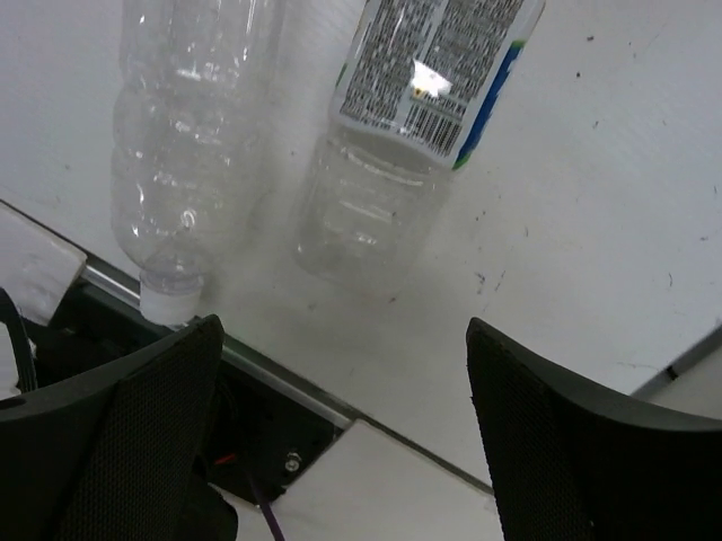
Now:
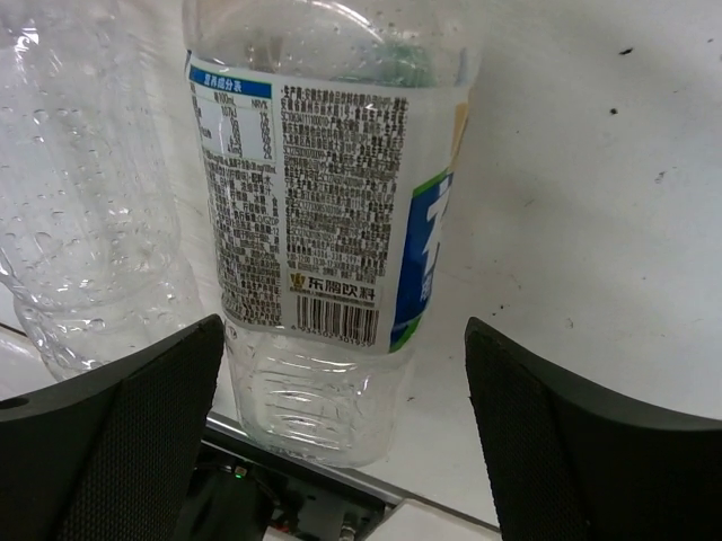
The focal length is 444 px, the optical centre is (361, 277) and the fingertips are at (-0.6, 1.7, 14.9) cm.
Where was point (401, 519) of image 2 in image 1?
[347, 444]
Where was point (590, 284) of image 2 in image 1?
[544, 200]
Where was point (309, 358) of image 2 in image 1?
[393, 167]
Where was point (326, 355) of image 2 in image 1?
[409, 163]
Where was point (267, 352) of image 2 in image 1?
[363, 157]
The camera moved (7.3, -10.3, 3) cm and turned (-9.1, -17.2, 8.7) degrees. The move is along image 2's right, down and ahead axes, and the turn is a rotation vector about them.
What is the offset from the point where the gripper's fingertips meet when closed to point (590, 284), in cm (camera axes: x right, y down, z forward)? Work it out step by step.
In image 1: (544, 200)
Lens distortion: small
With the camera's turn undone = (544, 200) rotated by (9.1, 17.2, -8.7) degrees = (719, 54)
Disparity in y = 54 - 284 = -230 px
Pixels from centre = 54 - 277 = -223 px
Depth = (focal length * move down - pixels from centre * move ahead) / disparity = (444 * (-10.3) - (-223) * 3) / (-230) = (-4573.2 - (-669)) / (-230) = -3904.2 / (-230) = 17.0 cm
Right of the camera = (x - centre x) * depth / focal length = (590 - 361) * 17.0 / 444 = 8.8 cm
Down from the camera = (y - centre y) * depth / focal length = (284 - 277) * 17.0 / 444 = 0.3 cm
Offset = (right, down, depth) - fingertips = (8.8, 0.3, 17.0) - (-0.6, 1.7, 14.9) = (9.4, -1.4, 2.1) cm
Between the fingers? no
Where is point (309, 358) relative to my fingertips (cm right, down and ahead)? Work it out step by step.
In image 1: (393, 167)
Lens distortion: small
With the camera's turn undone = (393, 167) rotated by (9.1, 17.2, -8.7) degrees = (514, 63)
Disparity in y = 63 - 358 = -295 px
Pixels from centre = 63 - 277 = -214 px
Depth = (focal length * move down - pixels from centre * move ahead) / disparity = (444 * (-10.3) - (-214) * 3) / (-295) = (-4573.2 - (-642)) / (-295) = -3931.2 / (-295) = 13.3 cm
Right of the camera = (x - centre x) * depth / focal length = (309 - 361) * 13.3 / 444 = -1.6 cm
Down from the camera = (y - centre y) * depth / focal length = (358 - 277) * 13.3 / 444 = 2.4 cm
Offset = (right, down, depth) - fingertips = (-1.6, 2.4, 13.3) - (-0.6, 1.7, 14.9) = (-1.0, 0.7, -1.6) cm
Between the fingers? yes
